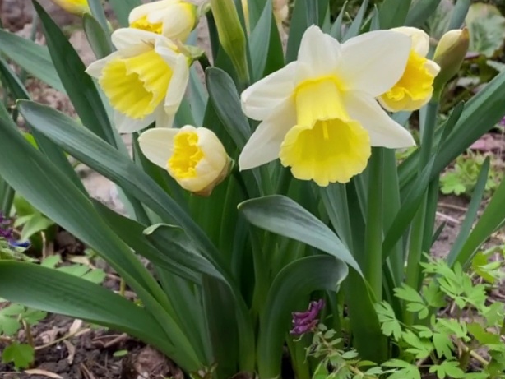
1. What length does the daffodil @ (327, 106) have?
101 millimetres
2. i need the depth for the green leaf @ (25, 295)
528 millimetres
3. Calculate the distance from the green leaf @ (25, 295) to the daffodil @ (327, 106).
195 millimetres
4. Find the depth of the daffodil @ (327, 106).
474 millimetres
